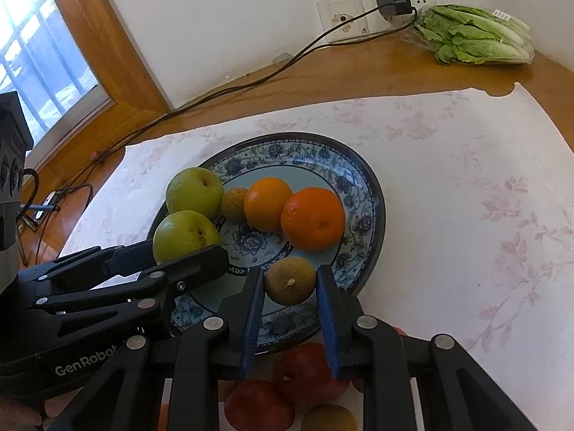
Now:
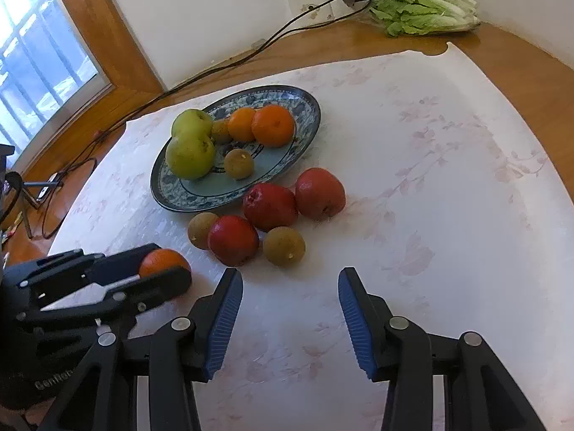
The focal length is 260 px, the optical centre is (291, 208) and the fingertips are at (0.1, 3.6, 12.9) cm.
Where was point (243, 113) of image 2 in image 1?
[269, 189]
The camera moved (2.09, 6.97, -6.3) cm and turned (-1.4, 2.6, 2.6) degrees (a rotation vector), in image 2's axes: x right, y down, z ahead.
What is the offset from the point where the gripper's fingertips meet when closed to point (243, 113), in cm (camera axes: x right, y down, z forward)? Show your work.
Match in image 1: (269, 189)
Lens distortion: too large to triangulate
Depth by eye ≈ 21.5 cm
Right of the camera ≈ -4.2 cm
Down from the camera ≈ -8.4 cm
From the fingertips = (right, down, depth) − fingertips = (-4.2, -8.4, 21.5) − (0.1, 3.6, 12.9) = (-4.3, -12.0, 8.6) cm
Is that point where the fingertips would close? no
